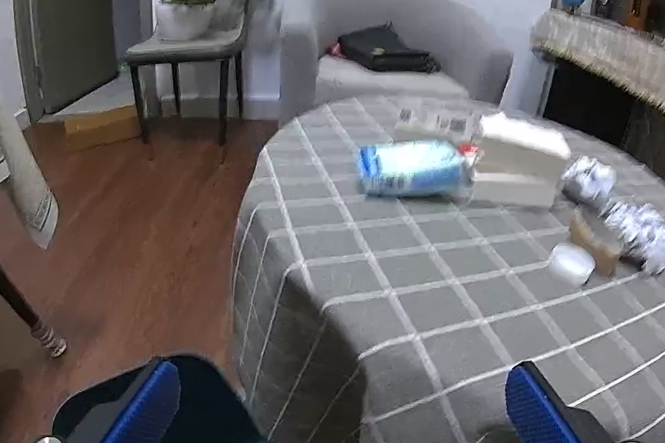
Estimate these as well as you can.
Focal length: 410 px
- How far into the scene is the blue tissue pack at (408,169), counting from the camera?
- Roughly 0.289 m from the viewpoint.
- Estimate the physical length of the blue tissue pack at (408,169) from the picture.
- It's about 0.078 m long.
